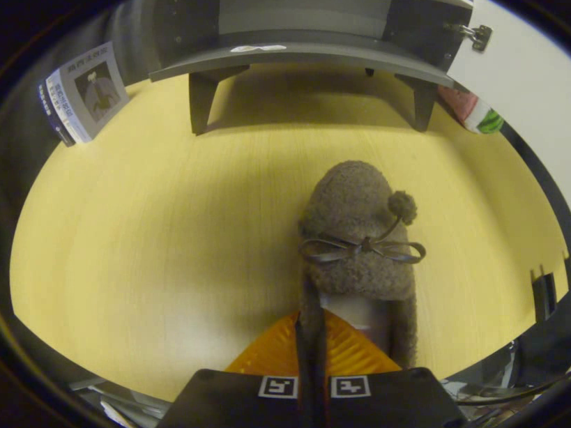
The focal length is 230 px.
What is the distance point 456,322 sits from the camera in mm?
152

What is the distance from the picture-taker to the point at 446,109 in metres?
0.337

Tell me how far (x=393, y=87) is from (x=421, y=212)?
13.40 inches

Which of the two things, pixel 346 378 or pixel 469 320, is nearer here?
pixel 346 378

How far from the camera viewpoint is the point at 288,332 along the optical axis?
114 mm

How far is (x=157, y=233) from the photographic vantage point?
0.210m

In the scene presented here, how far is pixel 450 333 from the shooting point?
14.7 centimetres

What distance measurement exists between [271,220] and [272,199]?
27 millimetres

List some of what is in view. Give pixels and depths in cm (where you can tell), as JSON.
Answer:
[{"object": "metal hinge", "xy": [477, 35]}, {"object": "brown fuzzy shoe", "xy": [358, 234]}, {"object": "yellow tabletop", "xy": [141, 234], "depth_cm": 21.0}, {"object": "shoe cabinet", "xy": [309, 51]}, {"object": "book", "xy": [86, 95]}]

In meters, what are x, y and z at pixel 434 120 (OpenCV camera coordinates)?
(0.252, -0.197, 0.309)

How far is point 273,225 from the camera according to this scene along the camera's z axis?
211mm

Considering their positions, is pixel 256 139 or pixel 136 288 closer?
pixel 136 288

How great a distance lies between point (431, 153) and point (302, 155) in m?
0.187

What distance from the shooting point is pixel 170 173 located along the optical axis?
0.250 meters

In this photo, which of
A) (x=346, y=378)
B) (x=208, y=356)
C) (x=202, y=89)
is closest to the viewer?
(x=346, y=378)

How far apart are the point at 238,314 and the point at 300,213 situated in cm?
11.9

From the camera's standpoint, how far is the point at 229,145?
10.58 inches

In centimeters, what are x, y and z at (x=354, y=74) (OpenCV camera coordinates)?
(13.3, -34.9, 38.7)
